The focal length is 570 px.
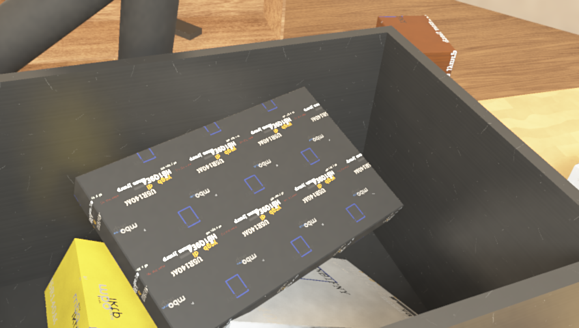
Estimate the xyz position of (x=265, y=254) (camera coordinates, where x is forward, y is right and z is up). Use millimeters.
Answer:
(377, -16, -60)

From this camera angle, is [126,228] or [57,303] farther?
[57,303]

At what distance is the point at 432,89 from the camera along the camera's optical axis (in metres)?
0.47

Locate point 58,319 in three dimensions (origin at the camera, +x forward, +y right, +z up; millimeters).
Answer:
(453, -185, -124)

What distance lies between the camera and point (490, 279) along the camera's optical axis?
1.482ft

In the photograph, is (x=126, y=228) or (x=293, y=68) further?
(x=293, y=68)

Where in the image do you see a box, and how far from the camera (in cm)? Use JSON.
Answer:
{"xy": [234, 210], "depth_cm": 38.8}

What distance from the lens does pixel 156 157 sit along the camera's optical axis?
39.0 centimetres

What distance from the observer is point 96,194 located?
0.36 m

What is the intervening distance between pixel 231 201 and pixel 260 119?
0.08 meters

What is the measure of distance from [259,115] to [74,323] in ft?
0.69

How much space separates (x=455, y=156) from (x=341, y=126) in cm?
14.3

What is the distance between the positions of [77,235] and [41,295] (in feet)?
0.21

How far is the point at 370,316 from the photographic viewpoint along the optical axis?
0.44 meters

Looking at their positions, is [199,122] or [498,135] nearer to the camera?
[498,135]

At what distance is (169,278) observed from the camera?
0.35 metres

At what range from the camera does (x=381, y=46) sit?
531 millimetres

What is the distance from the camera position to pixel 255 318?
36.9 centimetres
